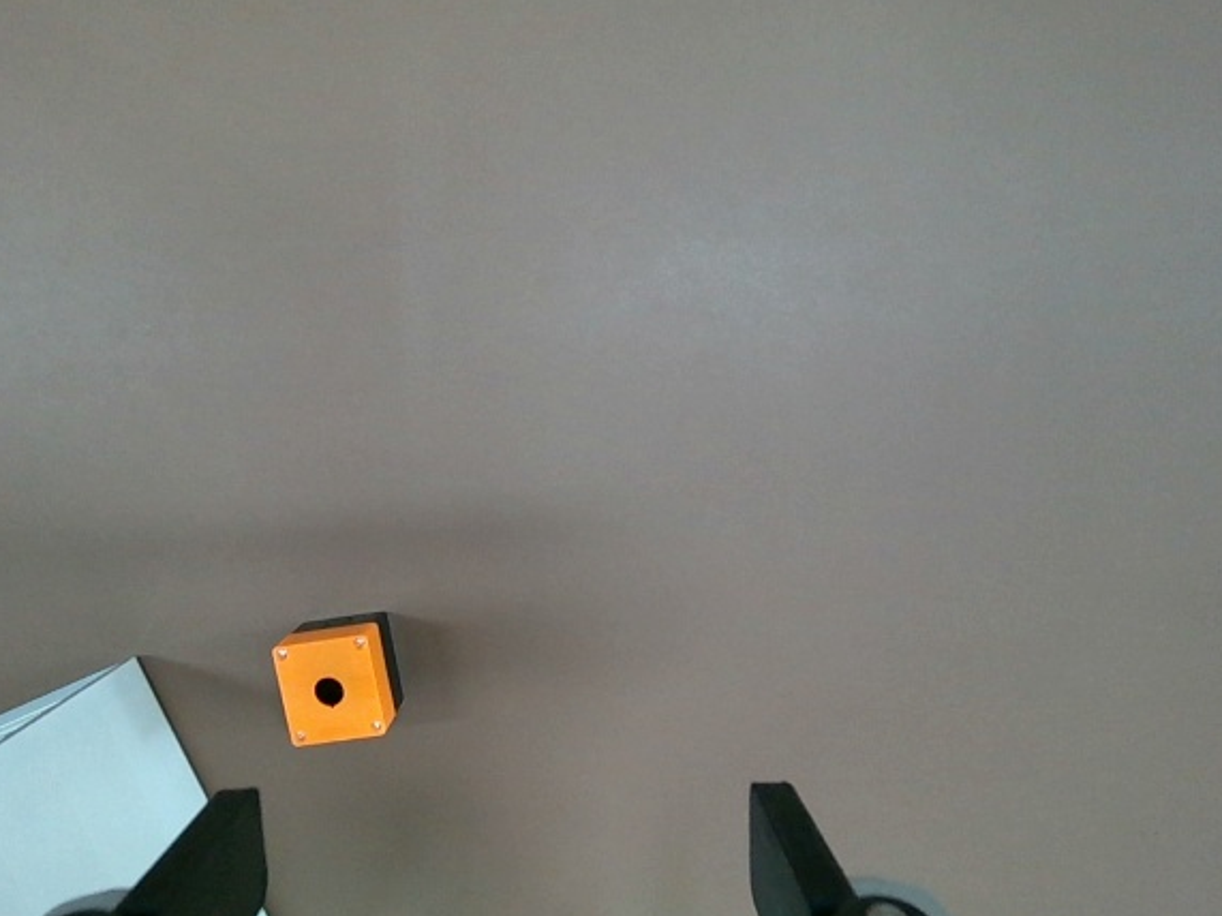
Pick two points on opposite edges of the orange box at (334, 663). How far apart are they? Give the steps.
Physical size ≈ 8.9 cm
Opposite edges: (327, 622), (349, 740)
Size in pixels = sqrt((349 - 327)^2 + (740 - 622)^2) = 120 px
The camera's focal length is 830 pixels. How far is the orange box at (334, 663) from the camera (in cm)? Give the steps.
Depth = focal length * physical size / size in pixels = 830 * 8.9 / 120 = 61.6 cm
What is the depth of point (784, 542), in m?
0.64
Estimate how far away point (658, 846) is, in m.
0.68
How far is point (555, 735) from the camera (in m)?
0.67
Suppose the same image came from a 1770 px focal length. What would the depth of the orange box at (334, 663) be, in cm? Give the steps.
Depth = focal length * physical size / size in pixels = 1770 * 8.9 / 120 = 131.3 cm
